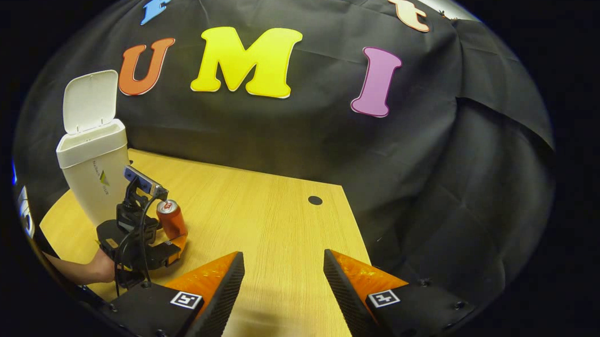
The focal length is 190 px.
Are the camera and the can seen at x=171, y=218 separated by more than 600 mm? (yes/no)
no
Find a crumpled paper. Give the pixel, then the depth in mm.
I'd need a view that shows the crumpled paper, and this one doesn't.
